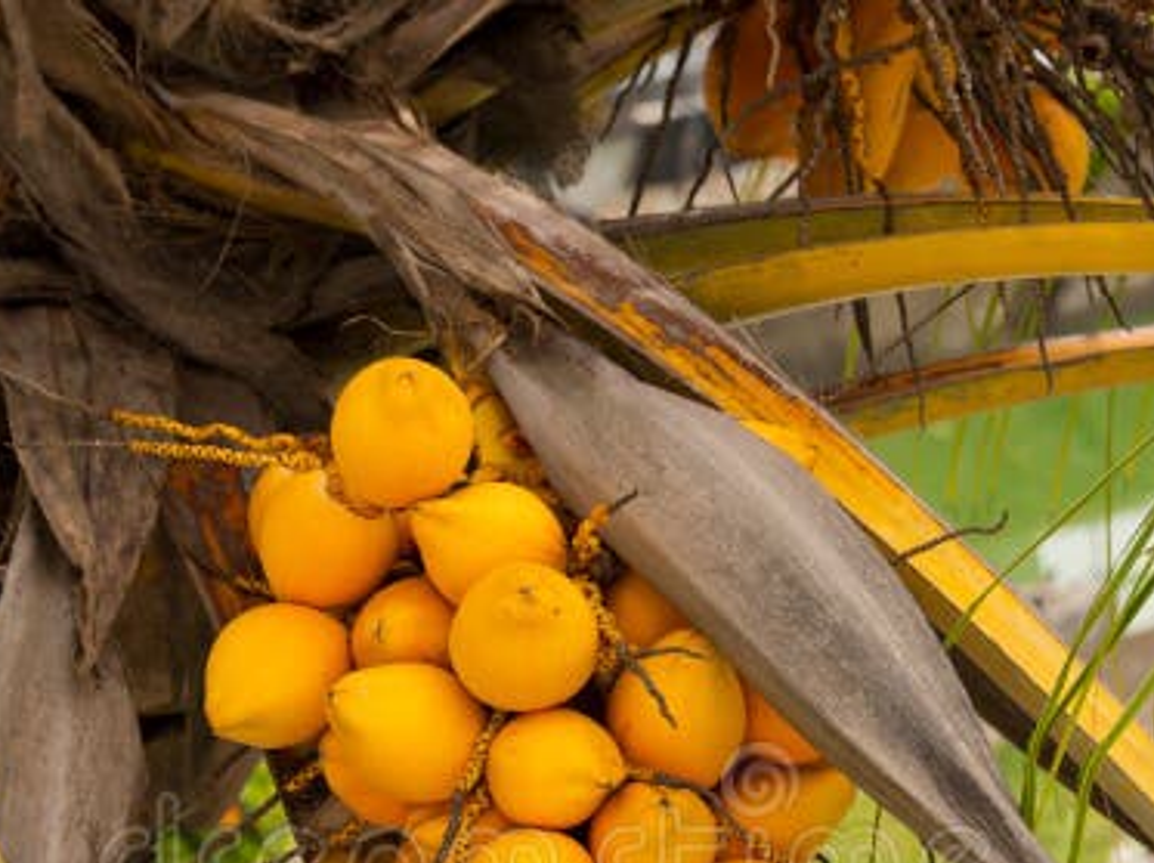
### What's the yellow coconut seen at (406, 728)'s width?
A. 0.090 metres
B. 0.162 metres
B

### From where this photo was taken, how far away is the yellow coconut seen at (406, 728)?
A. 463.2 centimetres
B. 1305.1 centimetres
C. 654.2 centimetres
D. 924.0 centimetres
A

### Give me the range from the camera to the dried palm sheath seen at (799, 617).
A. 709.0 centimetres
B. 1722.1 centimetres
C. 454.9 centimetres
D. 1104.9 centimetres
C

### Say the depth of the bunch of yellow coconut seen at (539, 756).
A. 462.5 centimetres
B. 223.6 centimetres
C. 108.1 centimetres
A

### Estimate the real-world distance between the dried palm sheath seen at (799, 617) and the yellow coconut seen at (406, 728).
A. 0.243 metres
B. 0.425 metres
B

